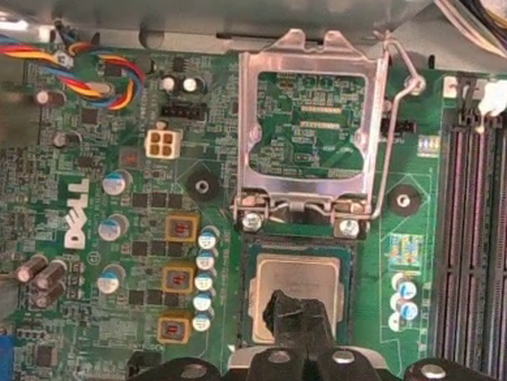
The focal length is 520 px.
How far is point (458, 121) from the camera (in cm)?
19.0
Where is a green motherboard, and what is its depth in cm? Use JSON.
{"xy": [57, 150], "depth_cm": 19.5}
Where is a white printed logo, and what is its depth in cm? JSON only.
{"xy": [76, 238], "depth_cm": 19.4}
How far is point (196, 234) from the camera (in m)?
0.19
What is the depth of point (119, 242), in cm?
19.5
